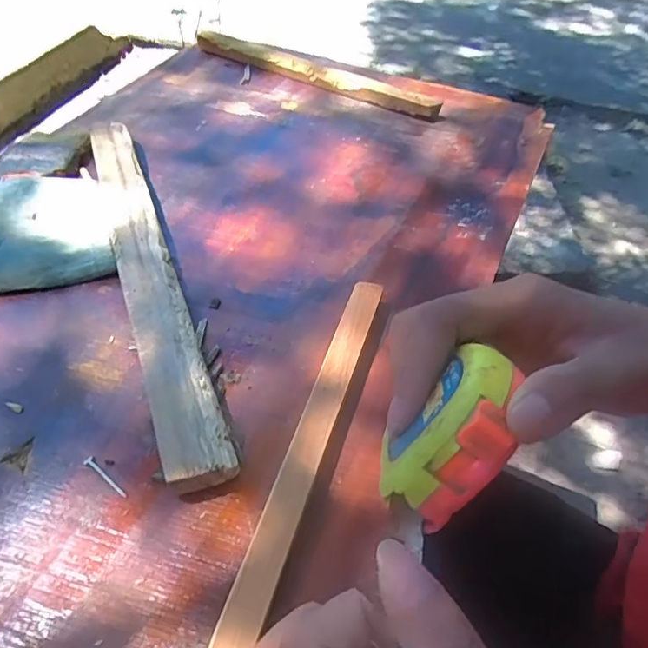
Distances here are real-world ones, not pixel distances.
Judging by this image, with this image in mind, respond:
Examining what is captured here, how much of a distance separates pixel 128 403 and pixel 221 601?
119 millimetres

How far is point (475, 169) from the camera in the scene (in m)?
0.46

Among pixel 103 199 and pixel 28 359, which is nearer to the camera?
pixel 28 359

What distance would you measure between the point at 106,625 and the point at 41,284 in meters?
0.22

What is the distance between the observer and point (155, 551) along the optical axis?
248 millimetres

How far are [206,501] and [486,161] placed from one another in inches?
14.44

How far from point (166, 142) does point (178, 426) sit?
0.31 meters

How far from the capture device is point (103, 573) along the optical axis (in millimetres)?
240

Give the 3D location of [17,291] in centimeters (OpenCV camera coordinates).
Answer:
(-20.0, -2.1, 34.8)

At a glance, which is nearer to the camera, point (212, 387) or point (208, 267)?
point (212, 387)

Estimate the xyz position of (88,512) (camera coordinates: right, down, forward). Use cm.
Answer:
(-11.4, 9.2, 25.8)

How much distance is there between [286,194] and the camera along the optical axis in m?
0.42

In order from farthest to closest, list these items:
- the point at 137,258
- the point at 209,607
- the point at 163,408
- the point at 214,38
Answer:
1. the point at 214,38
2. the point at 137,258
3. the point at 163,408
4. the point at 209,607

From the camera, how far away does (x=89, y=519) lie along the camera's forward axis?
256mm

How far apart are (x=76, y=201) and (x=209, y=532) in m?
0.27

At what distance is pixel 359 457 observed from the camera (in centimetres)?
28.1

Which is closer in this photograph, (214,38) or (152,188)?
(152,188)

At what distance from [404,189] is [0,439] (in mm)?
329

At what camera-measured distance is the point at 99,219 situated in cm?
37.9

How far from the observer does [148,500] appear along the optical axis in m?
0.26

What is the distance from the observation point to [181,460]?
0.25 m

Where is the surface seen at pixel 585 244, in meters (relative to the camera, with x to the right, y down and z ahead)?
(0.930, -0.282, 1.906)

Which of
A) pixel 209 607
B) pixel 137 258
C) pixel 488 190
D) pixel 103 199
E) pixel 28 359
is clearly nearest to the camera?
pixel 209 607
